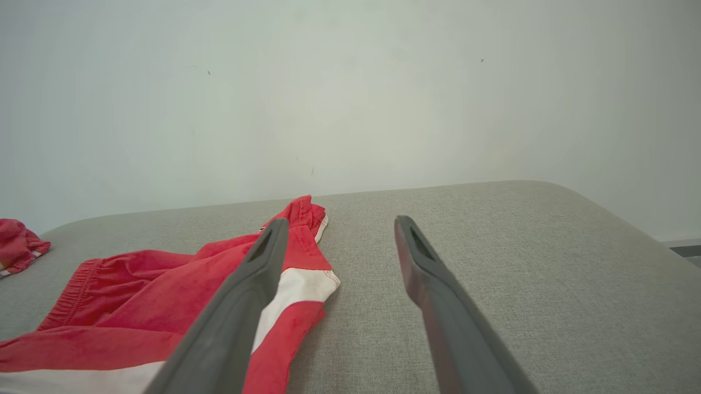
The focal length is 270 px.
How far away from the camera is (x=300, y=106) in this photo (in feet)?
1.941

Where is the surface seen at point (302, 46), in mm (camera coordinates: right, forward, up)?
(-100, 541, 348)

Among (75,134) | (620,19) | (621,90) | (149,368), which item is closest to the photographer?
(149,368)

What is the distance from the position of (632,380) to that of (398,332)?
160mm

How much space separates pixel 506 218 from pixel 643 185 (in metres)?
0.540

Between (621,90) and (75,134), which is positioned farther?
(75,134)

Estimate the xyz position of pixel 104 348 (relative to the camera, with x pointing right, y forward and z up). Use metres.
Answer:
(-0.197, 0.204, -0.104)

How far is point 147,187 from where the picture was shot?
0.708m

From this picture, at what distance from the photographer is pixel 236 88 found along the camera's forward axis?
1.916 ft

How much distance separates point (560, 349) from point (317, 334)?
18.9 cm

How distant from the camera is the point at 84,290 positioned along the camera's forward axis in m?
0.255

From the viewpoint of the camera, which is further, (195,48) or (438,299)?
(195,48)

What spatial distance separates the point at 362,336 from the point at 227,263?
0.466 ft

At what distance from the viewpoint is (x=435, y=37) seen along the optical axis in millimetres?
518

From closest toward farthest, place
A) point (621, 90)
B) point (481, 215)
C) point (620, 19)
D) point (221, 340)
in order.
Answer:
point (221, 340) → point (481, 215) → point (620, 19) → point (621, 90)

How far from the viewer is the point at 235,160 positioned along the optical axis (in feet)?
2.153

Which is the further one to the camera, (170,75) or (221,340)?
(170,75)

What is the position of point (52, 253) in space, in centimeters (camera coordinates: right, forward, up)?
(-49.0, 41.6, -5.9)

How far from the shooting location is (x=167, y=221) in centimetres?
46.3

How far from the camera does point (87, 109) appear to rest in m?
0.627

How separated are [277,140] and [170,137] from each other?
267 mm

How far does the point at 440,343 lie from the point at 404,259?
3.1 centimetres

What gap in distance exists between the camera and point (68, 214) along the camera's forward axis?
769 millimetres
